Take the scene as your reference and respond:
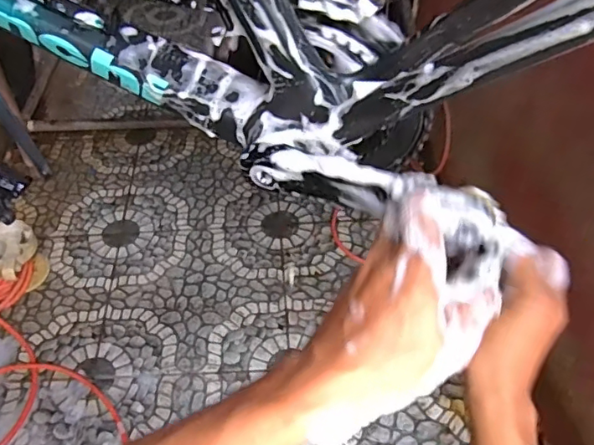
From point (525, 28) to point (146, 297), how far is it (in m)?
1.011

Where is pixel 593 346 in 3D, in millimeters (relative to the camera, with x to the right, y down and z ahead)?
(421, 180, 799)

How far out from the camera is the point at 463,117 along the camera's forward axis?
3.994 ft

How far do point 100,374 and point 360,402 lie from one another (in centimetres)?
86.6

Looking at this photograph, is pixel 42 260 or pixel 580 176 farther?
pixel 42 260

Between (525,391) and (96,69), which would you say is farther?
(96,69)

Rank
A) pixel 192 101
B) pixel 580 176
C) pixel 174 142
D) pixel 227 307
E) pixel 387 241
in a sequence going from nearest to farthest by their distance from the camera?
pixel 387 241, pixel 192 101, pixel 580 176, pixel 227 307, pixel 174 142

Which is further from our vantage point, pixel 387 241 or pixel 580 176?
pixel 580 176

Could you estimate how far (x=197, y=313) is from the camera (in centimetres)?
112.8

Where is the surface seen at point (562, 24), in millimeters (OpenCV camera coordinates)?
(127, -96, 275)

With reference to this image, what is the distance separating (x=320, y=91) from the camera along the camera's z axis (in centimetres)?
42.7

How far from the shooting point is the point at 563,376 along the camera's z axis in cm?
88.4

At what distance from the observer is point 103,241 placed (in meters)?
1.260

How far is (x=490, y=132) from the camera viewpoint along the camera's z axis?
1088mm

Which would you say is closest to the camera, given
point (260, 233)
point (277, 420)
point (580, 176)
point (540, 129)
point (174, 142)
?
point (277, 420)

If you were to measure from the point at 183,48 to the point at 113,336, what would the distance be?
2.486ft

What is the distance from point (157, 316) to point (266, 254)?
28.8cm

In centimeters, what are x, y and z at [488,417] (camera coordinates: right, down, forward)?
(14.5, 15.0, 41.7)

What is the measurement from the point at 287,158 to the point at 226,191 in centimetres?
97.5

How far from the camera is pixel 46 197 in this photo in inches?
52.80

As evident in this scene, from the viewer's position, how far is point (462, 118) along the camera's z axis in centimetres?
122.3

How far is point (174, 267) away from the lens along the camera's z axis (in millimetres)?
1209

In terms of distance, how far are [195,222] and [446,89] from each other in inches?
40.65
